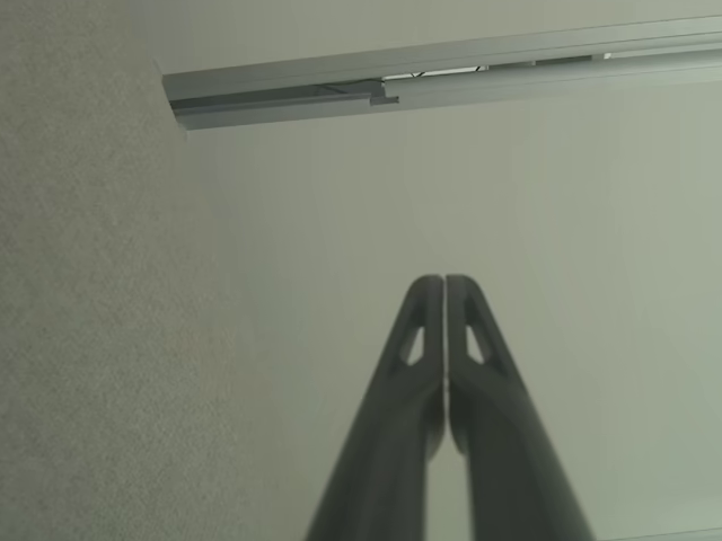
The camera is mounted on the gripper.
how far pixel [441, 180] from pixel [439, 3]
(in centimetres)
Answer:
approx 21.9 centimeters
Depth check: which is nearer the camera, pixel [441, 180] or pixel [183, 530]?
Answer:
Pixel [183, 530] is nearer the lens.
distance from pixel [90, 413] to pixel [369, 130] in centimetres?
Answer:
Looks like 53.0 centimeters.
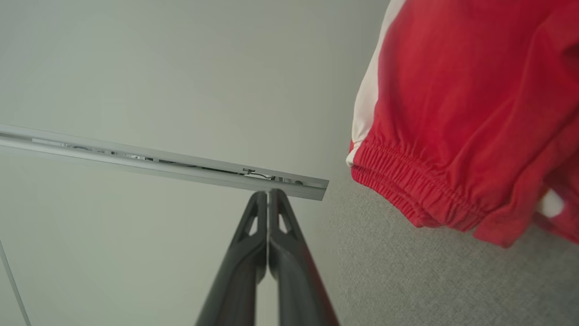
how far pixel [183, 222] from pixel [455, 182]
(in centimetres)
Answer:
approx 81.1 centimeters
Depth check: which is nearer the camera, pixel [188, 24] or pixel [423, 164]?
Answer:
Pixel [423, 164] is nearer the lens.
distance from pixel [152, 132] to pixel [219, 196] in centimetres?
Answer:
Looks like 25.4 centimeters.
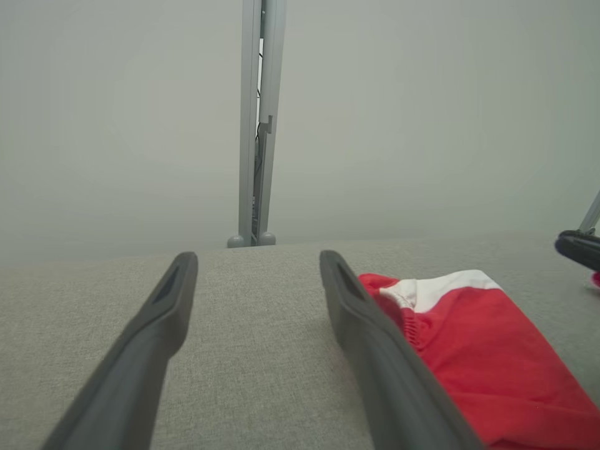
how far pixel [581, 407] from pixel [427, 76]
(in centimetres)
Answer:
approx 64.5 centimeters
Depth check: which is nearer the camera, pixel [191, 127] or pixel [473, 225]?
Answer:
Pixel [191, 127] is nearer the lens.
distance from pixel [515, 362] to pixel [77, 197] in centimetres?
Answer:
Looks like 70.1 centimeters.
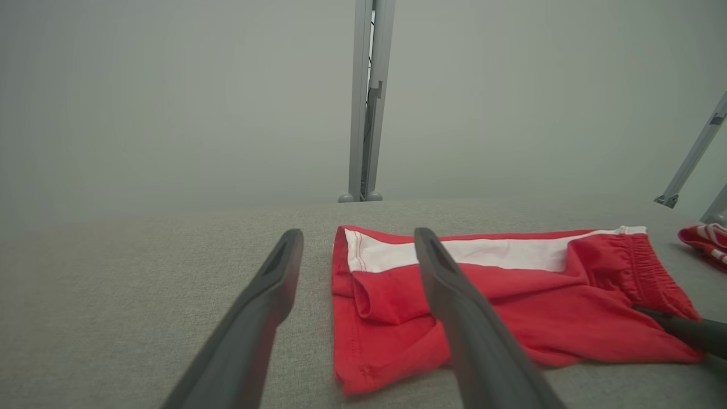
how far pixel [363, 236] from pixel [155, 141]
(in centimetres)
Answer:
approx 57.0 centimeters
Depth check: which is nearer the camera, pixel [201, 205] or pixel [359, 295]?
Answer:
Pixel [359, 295] is nearer the lens.
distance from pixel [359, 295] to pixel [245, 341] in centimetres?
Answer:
Looks like 16.2 centimeters.
